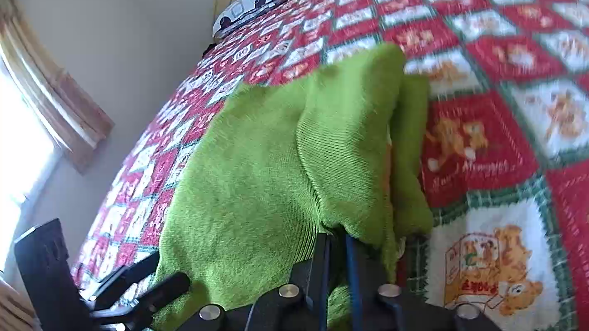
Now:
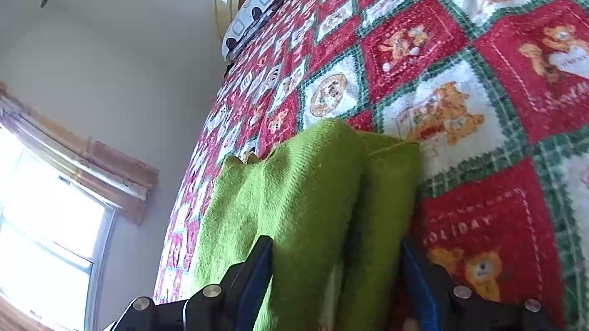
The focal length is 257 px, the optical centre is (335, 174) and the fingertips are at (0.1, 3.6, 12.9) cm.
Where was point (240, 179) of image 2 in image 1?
[264, 94]
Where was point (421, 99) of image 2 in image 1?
[427, 64]
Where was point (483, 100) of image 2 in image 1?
[468, 69]
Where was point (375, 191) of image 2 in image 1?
[408, 95]
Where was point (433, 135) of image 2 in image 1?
[437, 79]
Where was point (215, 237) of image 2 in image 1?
[231, 140]
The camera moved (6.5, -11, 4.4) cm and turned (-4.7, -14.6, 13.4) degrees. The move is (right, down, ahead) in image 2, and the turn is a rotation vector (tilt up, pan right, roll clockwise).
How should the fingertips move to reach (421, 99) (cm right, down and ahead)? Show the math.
Match in image 1: (427, 64)
Lens distortion: too large to triangulate
Depth by eye ≈ 15.3 cm
Right of the camera ≈ 5.5 cm
Down from the camera ≈ -4.8 cm
From the fingertips = (right, down, depth) - fingertips = (5.5, -4.8, 15.3) - (0.1, 3.6, 12.9) = (5.4, -8.4, 2.4) cm
Between the fingers? no
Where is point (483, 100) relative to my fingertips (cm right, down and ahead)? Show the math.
Match in image 1: (468, 69)
Lens distortion: too large to triangulate
Depth by eye ≈ 11.7 cm
Right of the camera ≈ 8.0 cm
Down from the camera ≈ -4.0 cm
From the fingertips = (right, down, depth) - fingertips = (8.0, -4.0, 11.7) - (0.1, 3.6, 12.9) = (7.9, -7.6, -1.2) cm
Between the fingers? no
